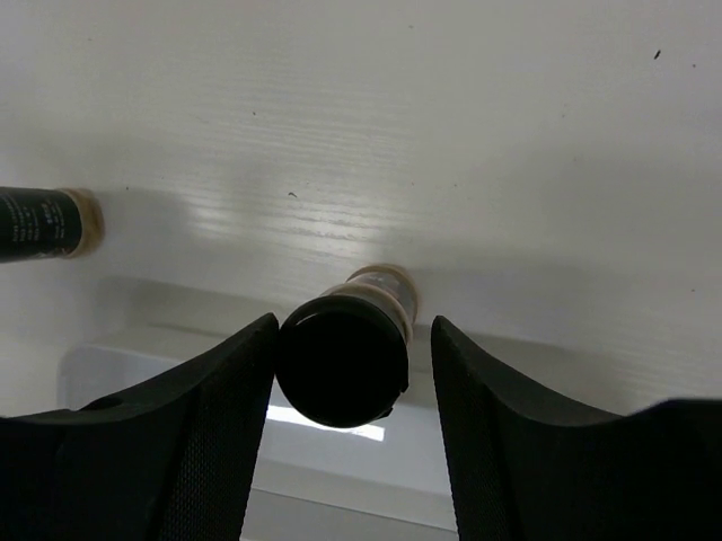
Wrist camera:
[INFO] camera-to-surface at (125, 251) distance: 0.249 m.
[INFO] the surface at (353, 148) distance to camera: 0.225 m.
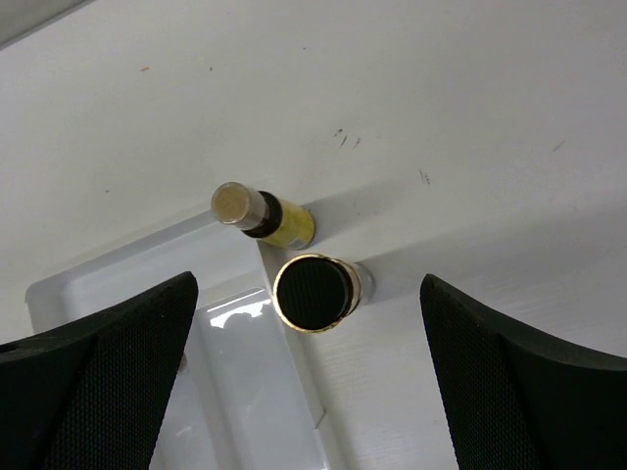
[INFO] camera-to-surface at (54, 364) distance: 0.071 m.
[INFO] the surface at (17, 282) distance to camera: 0.459 m.
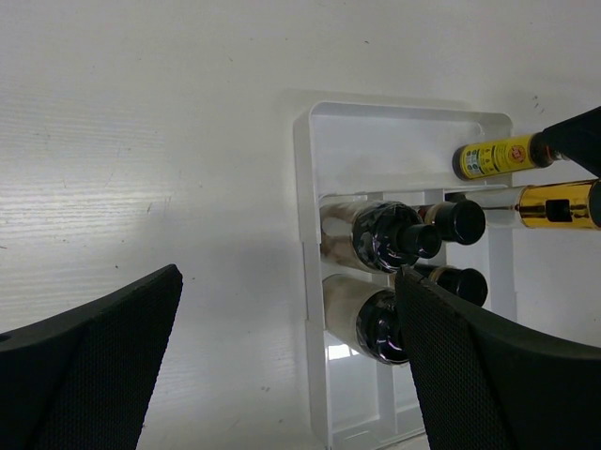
[INFO] camera-to-surface at (315, 412) distance: 0.386 m.
[INFO] the surface at (164, 147) distance to camera: 0.333 m.
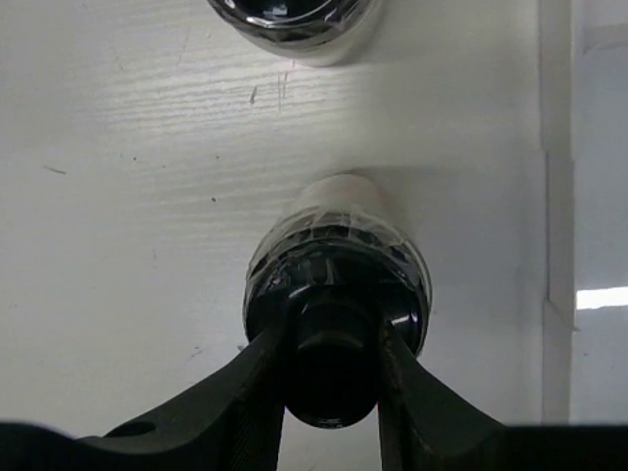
[INFO] camera-to-surface at (475, 117) distance: 0.261 m.
[INFO] the surface at (181, 277) distance to camera: 0.302 m.
